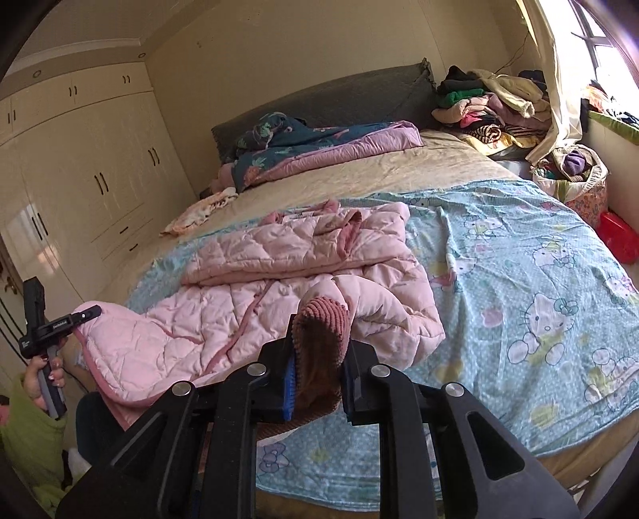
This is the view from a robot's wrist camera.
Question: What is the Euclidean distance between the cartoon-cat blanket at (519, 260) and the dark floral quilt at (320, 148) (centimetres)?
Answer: 129.0

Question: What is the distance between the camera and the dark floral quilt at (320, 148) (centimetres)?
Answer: 135.3

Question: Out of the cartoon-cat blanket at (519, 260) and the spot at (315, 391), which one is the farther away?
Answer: cartoon-cat blanket at (519, 260)

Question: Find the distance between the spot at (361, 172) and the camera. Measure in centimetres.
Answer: 101.0

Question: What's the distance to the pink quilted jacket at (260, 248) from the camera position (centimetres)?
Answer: 47.3

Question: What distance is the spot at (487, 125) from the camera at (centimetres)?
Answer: 111.9

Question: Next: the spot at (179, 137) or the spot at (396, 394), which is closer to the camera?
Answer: spot at (396, 394)

